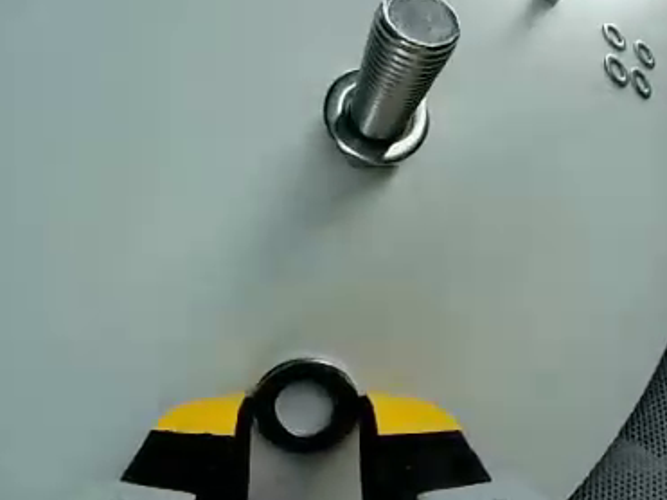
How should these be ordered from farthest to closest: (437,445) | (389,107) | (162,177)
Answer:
(162,177) → (389,107) → (437,445)

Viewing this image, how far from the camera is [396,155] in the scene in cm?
12.3

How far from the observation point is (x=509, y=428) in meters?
0.132

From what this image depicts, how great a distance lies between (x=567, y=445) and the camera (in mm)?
134

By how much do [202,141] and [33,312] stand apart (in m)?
0.101

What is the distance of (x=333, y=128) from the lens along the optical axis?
0.122 meters

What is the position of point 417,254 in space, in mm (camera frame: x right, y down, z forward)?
(30, 2, 134)

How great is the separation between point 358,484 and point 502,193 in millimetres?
125

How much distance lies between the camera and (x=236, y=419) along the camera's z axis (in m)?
0.089

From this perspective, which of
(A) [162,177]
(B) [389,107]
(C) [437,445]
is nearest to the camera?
(C) [437,445]

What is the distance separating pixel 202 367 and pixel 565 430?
15.7cm

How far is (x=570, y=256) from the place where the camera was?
5.52 inches

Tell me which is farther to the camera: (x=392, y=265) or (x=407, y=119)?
(x=392, y=265)

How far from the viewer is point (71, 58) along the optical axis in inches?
5.06

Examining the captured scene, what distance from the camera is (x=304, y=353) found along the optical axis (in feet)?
0.421

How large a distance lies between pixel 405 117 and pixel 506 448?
5.29 inches

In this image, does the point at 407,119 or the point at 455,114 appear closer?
the point at 407,119

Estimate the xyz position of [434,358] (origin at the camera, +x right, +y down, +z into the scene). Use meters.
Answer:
(0.037, 0.040, 0.132)

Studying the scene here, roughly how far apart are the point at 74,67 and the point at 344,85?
12.4 centimetres

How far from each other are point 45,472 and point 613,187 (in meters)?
0.296

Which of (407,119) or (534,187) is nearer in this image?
(407,119)

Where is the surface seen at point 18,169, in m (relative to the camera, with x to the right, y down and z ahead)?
(-0.138, -0.034, 0.123)

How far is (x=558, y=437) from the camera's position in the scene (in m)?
0.134
